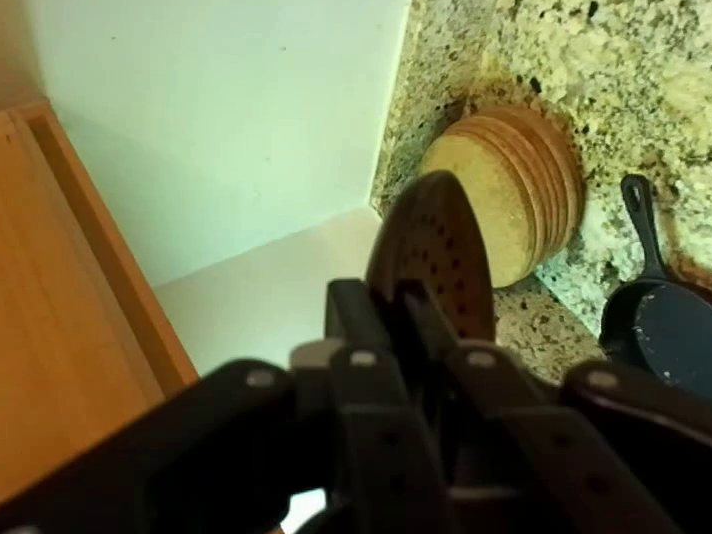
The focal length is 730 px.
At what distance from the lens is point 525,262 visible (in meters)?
0.79

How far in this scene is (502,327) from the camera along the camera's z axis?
85.1 centimetres

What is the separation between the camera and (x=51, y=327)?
0.42 m

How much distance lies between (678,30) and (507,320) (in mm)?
345

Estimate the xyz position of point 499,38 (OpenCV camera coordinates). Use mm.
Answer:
(150, -244, 814)

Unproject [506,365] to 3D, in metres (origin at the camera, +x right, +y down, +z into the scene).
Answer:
(0.025, 0.017, 0.128)

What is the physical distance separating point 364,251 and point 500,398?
810 millimetres

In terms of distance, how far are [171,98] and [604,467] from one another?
0.62 metres

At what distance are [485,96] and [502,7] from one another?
0.338 ft

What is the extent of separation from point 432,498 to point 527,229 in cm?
70.5

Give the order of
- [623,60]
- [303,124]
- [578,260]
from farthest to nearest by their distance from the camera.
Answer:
[578,260] → [303,124] → [623,60]

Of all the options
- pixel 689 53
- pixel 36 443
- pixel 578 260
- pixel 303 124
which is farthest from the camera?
pixel 578 260

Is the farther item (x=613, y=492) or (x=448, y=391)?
(x=448, y=391)

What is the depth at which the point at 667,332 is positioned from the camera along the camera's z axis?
759 mm

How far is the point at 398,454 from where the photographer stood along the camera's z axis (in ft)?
0.31

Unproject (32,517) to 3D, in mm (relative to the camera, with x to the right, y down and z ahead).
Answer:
(-38, 30, 83)

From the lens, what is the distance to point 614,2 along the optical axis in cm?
68.4

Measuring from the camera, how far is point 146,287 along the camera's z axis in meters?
0.46

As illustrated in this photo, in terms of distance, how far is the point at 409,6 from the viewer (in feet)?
2.47

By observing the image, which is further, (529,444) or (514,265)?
(514,265)

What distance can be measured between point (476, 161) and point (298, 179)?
20.0 cm

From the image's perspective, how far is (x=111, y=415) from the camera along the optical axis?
1.273ft
